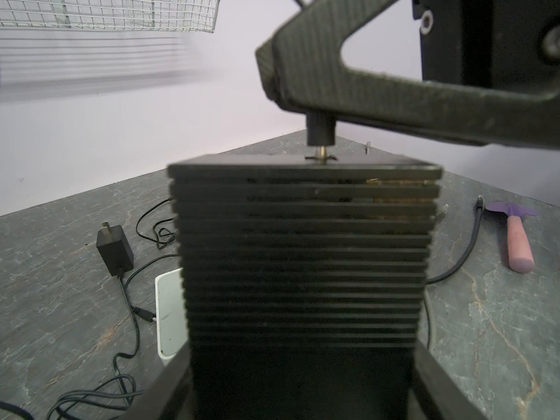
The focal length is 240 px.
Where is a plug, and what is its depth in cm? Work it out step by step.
Location: (112, 241)
Endpoints: (102, 222), (124, 272)
Span in the image = sqrt((124 - 102)**2 + (272 - 222)**2) = 55 px
Physical span ~ 6.6 cm
Distance = focal length * physical span / span in the image = 240 * 6.6 / 55 = 28.8 cm
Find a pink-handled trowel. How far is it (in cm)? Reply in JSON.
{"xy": [521, 262], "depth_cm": 32.4}
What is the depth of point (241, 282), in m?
0.065
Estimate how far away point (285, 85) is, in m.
0.057
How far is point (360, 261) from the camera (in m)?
0.064
